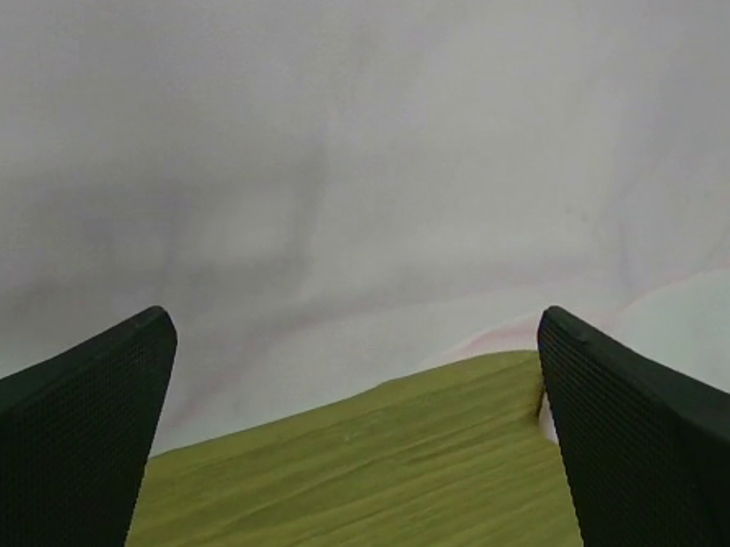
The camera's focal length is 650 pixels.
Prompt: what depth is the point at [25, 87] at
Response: approx. 5.9 in

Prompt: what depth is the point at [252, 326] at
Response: approx. 7.9 in

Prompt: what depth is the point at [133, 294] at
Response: approx. 7.1 in

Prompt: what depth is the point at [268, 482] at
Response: approx. 8.9 in

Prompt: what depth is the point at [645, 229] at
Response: approx. 11.0 in

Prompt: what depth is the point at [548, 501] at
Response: approx. 12.2 in

